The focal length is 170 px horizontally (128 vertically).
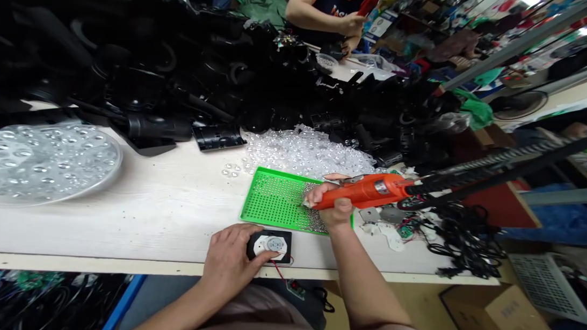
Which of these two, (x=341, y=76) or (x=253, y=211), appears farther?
(x=341, y=76)

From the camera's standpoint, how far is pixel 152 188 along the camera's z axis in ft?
1.002

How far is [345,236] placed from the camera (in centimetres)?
28.8

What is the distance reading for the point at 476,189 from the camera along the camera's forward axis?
61.9 cm

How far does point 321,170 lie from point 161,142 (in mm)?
360

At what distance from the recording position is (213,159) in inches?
14.86

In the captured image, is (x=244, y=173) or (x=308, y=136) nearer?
(x=244, y=173)

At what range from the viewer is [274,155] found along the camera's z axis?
435mm

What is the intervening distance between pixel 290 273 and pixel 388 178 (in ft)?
0.981

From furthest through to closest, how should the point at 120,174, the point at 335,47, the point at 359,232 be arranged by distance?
the point at 335,47 → the point at 359,232 → the point at 120,174

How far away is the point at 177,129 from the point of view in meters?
0.330

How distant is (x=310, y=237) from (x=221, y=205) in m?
0.204

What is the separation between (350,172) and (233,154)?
30.4cm

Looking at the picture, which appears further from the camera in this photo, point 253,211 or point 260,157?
point 260,157

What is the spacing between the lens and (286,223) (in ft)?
1.197

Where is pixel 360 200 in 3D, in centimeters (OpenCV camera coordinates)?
(8.1, 5.8, 22.4)

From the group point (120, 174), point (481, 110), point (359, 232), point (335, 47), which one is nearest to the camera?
point (120, 174)

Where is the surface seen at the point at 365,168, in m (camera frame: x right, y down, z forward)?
(0.197, 0.012, 0.501)

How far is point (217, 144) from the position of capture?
1.316ft

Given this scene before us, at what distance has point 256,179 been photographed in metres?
0.385

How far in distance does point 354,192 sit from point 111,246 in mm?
388

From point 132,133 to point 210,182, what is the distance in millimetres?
185

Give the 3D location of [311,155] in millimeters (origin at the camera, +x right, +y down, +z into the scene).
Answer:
(42, -31, 422)
